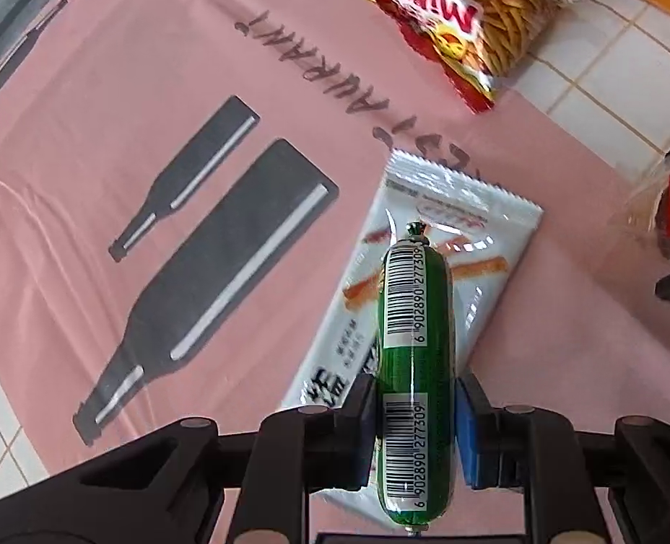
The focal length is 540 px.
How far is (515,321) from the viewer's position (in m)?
0.19

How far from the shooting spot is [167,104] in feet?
0.87

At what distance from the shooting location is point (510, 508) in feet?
0.59

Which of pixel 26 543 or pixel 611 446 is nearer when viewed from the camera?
pixel 26 543

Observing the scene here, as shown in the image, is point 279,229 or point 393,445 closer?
point 393,445

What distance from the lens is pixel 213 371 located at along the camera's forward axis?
0.744 feet

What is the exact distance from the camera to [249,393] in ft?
0.72

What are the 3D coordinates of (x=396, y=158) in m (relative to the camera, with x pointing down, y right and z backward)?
(-0.046, 0.024, -0.215)

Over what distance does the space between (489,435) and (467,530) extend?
4.11 inches

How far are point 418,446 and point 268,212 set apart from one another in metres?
0.13

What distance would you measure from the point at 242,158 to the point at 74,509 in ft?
0.65

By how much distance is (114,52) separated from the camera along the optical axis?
0.29 metres

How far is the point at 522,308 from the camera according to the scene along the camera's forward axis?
195 mm

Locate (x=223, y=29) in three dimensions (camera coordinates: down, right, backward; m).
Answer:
(-0.130, -0.065, -0.268)

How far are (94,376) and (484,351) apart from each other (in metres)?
0.18

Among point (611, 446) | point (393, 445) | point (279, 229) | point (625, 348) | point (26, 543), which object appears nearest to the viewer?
point (26, 543)

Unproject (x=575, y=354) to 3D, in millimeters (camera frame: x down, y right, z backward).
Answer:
(32, 89, -185)

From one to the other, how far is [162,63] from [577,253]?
0.772ft

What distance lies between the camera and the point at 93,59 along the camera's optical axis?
29.5 centimetres

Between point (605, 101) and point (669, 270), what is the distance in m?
0.08

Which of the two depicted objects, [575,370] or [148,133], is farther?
[148,133]

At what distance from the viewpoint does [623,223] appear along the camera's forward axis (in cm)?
19.0

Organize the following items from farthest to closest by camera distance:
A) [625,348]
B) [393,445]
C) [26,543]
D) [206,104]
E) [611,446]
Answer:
[206,104], [625,348], [393,445], [611,446], [26,543]
